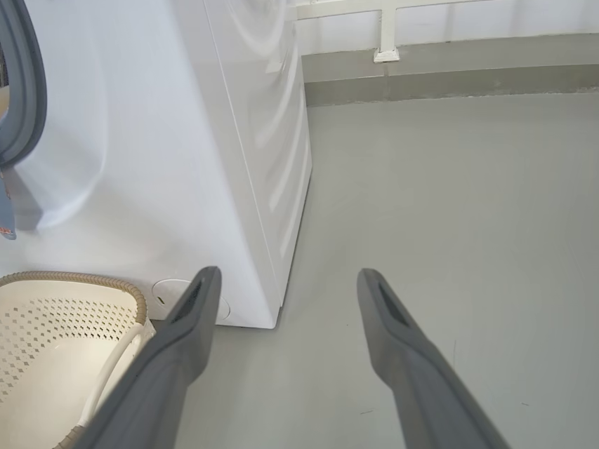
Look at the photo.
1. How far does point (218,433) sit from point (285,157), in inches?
14.0 inches
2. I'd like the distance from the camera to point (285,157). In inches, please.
19.0 inches
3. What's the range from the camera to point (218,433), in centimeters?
38.9 centimeters
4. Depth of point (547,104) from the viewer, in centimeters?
78.7 centimeters
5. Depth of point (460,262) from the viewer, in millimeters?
516 millimeters
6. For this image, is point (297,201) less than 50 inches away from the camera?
Yes
